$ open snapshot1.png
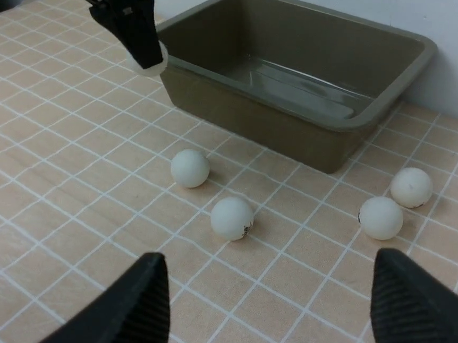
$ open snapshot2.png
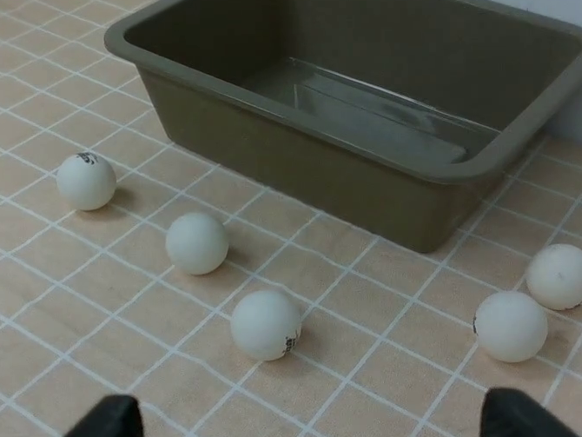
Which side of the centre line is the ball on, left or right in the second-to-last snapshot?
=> Right
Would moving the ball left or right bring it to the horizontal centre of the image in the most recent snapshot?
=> Left
